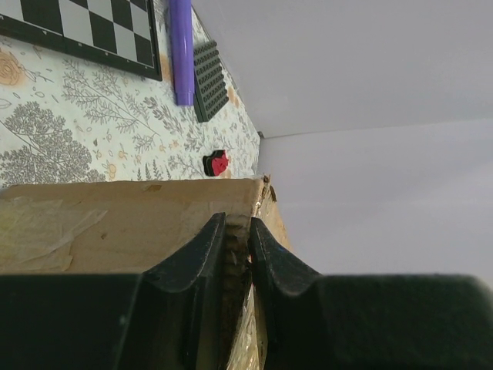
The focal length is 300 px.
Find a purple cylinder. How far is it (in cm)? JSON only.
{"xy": [179, 44], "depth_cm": 47.3}
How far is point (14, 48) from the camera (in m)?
0.254
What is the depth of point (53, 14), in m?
0.267
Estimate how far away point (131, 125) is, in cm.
39.0
